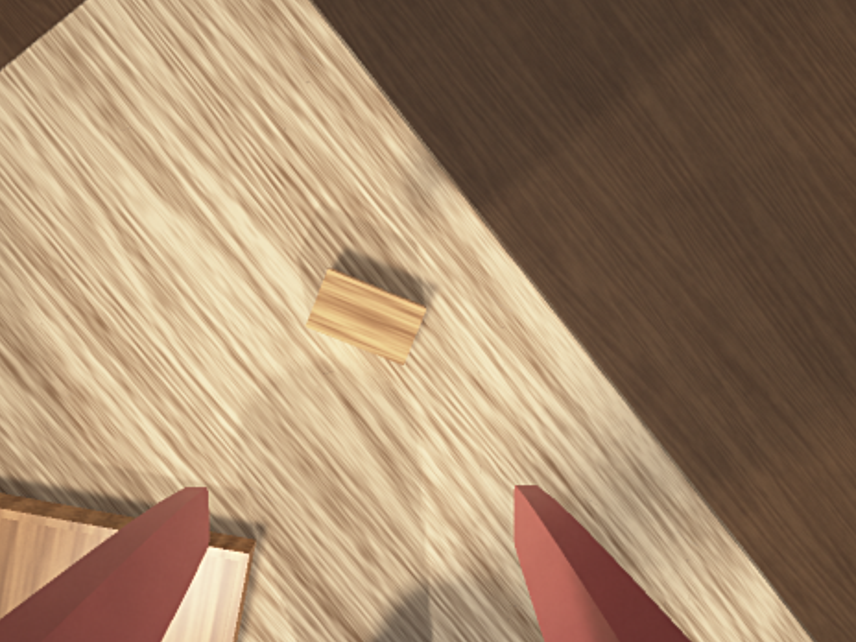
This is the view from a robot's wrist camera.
The lateral shift required before the jaws line up with the tray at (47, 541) is 172 mm to the left.
Along the gripper's pointing direction, the tray lies ahead of the fingertips by 139 mm.
The forward distance from the fingertips along the gripper's axis to the block is 126 mm.
